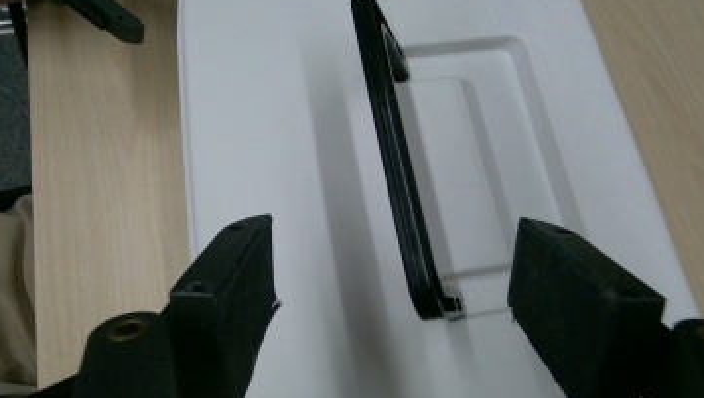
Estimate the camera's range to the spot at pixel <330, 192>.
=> 159 mm
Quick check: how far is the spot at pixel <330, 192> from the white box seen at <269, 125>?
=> 36 mm
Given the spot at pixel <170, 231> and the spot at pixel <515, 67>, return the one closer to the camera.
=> the spot at pixel <515, 67>
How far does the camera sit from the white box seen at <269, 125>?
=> 167 mm
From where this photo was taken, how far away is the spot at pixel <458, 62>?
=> 181 mm
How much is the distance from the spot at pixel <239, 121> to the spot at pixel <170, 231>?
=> 164 mm
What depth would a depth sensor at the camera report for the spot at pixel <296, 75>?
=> 174 mm
